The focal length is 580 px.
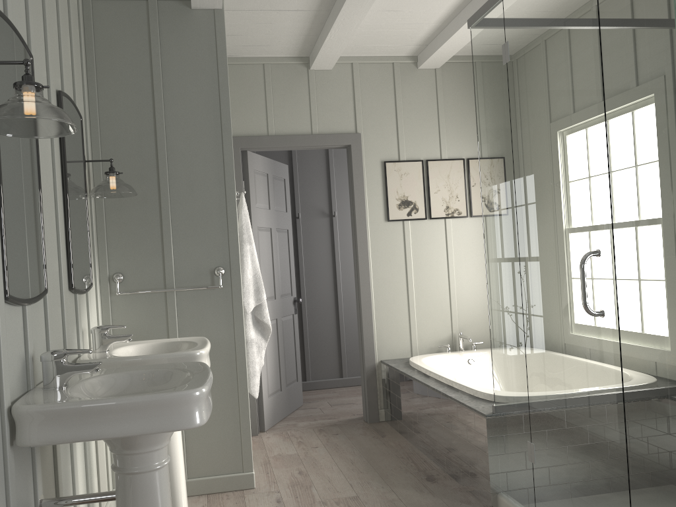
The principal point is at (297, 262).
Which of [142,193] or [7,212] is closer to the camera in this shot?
[7,212]

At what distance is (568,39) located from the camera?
2.08m

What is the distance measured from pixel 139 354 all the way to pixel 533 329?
1796 mm

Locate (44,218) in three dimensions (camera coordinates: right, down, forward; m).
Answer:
(-0.90, -0.16, 2.07)

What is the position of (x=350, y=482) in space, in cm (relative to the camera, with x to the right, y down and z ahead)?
(30, 123, 325)

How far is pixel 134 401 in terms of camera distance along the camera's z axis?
1604 millimetres

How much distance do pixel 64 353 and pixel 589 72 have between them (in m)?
1.96

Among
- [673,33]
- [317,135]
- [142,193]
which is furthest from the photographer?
[317,135]

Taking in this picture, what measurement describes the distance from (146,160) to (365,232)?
1840 mm

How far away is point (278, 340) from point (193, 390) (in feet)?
9.97

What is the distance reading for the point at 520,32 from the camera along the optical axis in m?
2.38

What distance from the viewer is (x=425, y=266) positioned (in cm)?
451

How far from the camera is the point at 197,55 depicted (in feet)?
10.6

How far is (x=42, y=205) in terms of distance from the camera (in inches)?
79.5

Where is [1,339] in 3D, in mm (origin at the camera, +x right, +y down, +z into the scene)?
(-795, 207, 1569)

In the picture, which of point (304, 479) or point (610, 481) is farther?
point (304, 479)

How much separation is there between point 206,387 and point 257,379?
1.73m

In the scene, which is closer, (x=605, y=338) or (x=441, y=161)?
(x=605, y=338)

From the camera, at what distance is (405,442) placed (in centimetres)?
389

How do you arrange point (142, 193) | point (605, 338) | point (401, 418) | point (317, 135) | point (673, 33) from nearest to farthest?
point (673, 33) < point (605, 338) < point (142, 193) < point (401, 418) < point (317, 135)

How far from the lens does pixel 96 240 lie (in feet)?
10.2

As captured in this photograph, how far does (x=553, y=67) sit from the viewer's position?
7.13 feet

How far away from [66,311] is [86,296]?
1.52 ft
